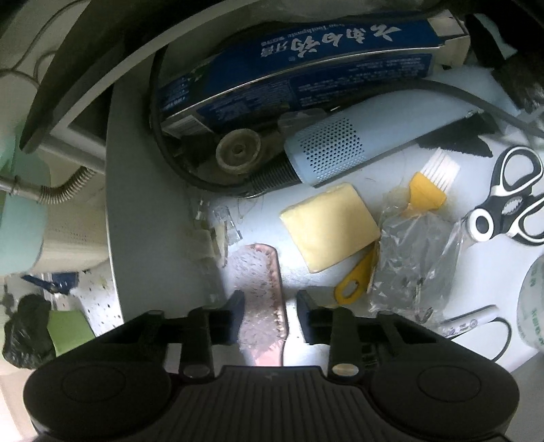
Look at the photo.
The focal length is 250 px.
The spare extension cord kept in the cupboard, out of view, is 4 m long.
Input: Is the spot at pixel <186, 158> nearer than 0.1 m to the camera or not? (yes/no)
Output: No.
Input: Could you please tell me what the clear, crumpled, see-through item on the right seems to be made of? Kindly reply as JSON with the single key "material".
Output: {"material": "plastic"}
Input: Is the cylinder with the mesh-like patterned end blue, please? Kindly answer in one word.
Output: Yes
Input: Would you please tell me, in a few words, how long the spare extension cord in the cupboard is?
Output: 4 m
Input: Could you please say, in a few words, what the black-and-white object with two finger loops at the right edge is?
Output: A pair of scissors
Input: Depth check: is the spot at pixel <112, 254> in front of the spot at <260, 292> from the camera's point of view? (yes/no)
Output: Yes.
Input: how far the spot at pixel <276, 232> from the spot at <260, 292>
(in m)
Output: 0.046 m.
